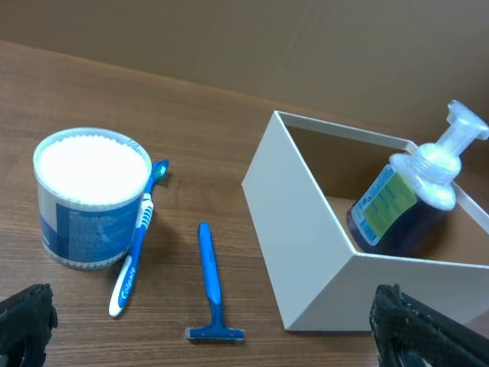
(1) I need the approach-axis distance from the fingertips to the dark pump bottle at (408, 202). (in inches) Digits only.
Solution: 8.1
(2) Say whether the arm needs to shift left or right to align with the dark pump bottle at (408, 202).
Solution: right
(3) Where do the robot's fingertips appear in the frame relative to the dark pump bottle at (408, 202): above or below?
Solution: below
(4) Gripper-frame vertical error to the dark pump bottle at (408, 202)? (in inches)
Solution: down by 3.3
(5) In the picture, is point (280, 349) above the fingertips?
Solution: no
